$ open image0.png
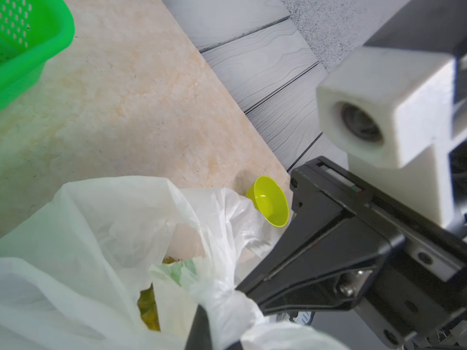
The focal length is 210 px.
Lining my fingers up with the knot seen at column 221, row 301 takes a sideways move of 0.2 inches to the right.
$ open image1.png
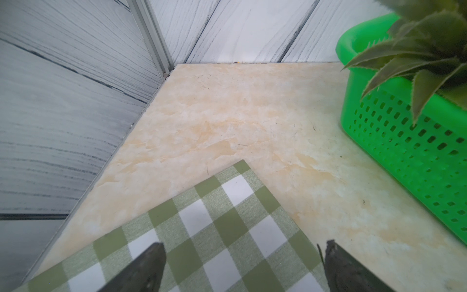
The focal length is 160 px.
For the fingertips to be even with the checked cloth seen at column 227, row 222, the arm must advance 1.8 inches.
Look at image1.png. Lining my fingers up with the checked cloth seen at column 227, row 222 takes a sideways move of 0.4 inches to the left.
